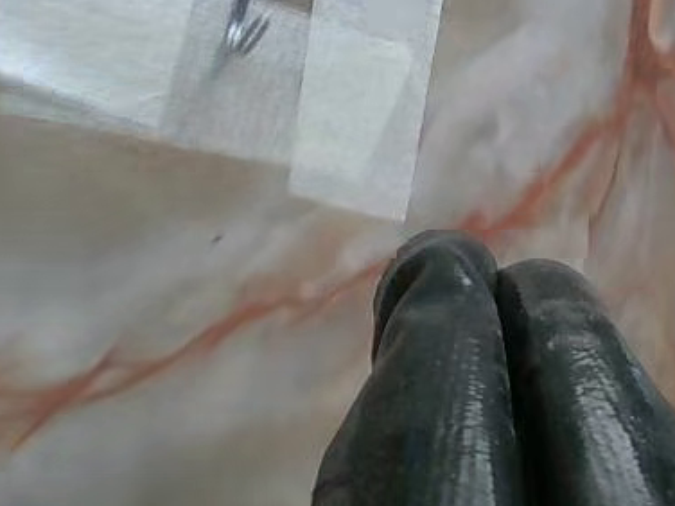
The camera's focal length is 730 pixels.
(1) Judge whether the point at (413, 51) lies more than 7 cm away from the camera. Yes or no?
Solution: Yes.
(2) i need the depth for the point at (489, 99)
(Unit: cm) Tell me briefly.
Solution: The depth is 18.5 cm.
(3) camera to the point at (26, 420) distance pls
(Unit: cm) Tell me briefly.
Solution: The camera is 16.2 cm from the point at (26, 420).
